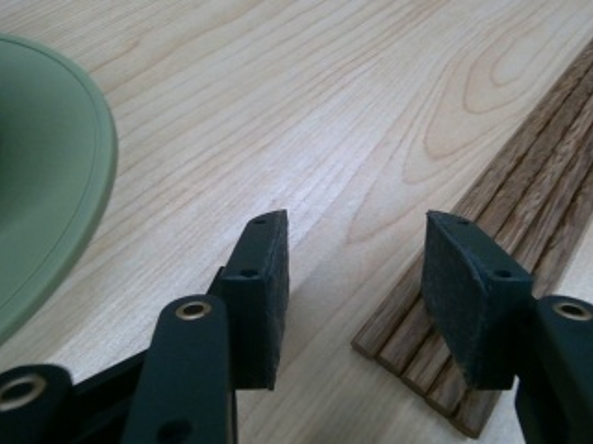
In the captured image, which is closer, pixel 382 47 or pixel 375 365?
pixel 375 365

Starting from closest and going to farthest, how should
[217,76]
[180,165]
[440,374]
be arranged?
[440,374] < [180,165] < [217,76]

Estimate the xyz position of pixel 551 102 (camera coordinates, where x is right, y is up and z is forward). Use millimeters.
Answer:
(99, 46, 151)

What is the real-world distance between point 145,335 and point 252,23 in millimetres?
142

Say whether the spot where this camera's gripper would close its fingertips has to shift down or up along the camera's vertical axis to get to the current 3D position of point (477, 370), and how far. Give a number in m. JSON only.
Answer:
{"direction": "down", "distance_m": 0.020}

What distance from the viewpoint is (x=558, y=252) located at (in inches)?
4.58

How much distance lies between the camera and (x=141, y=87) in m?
0.16

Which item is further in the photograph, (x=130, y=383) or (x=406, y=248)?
(x=406, y=248)

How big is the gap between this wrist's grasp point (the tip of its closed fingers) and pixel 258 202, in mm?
37

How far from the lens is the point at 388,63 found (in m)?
0.17

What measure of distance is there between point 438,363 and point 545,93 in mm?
125

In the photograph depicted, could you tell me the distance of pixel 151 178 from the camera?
0.451ft

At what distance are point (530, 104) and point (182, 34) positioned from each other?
149 mm

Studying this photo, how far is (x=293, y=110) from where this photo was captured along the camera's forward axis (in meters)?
0.15

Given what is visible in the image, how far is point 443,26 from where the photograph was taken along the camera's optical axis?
0.594 ft

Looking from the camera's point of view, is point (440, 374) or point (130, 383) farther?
point (440, 374)

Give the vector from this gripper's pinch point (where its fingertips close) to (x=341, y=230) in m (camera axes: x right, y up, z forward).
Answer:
(-0.001, 0.005, 0.013)

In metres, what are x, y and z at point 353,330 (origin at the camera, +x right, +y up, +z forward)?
(0.016, -0.030, 0.110)

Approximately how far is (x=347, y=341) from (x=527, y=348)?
0.05 m

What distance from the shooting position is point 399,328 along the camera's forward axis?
0.348ft

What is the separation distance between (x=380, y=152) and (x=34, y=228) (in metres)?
0.11

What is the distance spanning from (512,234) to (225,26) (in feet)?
0.48

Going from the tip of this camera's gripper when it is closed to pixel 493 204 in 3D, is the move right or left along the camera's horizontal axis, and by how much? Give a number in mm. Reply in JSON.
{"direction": "right", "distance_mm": 47}

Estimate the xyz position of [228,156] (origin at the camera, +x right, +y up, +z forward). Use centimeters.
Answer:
(-2.3, 2.3, 14.2)

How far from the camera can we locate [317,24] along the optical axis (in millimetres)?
181

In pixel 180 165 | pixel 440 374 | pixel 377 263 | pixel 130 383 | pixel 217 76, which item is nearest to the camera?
pixel 130 383

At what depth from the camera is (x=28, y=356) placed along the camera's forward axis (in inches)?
4.25
